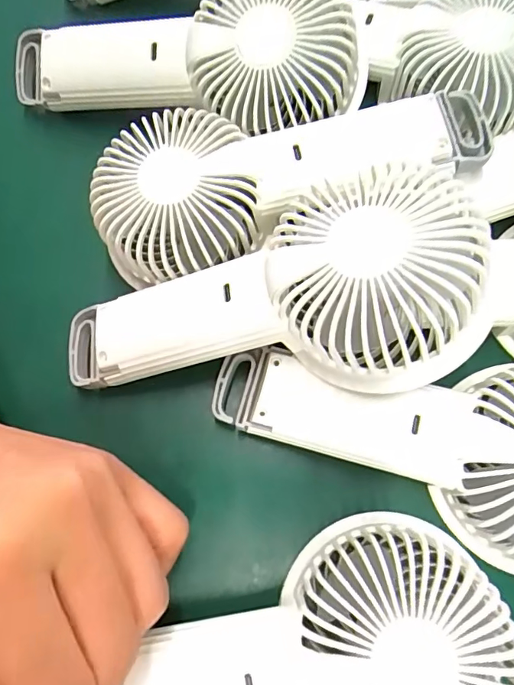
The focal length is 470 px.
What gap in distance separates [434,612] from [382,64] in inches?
10.05

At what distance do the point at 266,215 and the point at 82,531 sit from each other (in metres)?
0.148

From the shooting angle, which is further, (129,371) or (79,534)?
(129,371)

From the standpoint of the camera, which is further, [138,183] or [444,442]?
[138,183]

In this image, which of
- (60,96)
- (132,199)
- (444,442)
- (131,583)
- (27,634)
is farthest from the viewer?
(60,96)

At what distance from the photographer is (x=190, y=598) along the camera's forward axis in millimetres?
204

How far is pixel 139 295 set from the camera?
21.3cm

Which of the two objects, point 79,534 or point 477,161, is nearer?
point 79,534

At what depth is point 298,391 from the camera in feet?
0.667

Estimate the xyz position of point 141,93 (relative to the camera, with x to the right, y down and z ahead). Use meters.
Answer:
(-0.059, -0.128, 0.242)

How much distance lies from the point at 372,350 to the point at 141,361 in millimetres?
96

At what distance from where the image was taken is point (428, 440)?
18.8 centimetres

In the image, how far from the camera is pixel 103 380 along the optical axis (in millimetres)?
211

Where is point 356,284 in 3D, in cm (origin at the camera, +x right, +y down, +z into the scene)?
(3.5, -2.1, 16.6)

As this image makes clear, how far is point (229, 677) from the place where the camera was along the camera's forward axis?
0.552ft

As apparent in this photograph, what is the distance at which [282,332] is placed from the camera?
0.185 meters

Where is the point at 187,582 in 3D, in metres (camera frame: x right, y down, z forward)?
(-0.030, 0.104, 0.206)

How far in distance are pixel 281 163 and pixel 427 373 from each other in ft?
0.362

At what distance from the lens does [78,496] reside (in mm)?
147

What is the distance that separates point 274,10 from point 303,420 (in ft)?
0.604

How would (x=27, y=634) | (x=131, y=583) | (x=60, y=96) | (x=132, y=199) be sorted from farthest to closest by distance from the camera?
(x=60, y=96) > (x=132, y=199) > (x=131, y=583) > (x=27, y=634)

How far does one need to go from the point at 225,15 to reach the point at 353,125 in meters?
0.079

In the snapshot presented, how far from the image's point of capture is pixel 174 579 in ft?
0.675
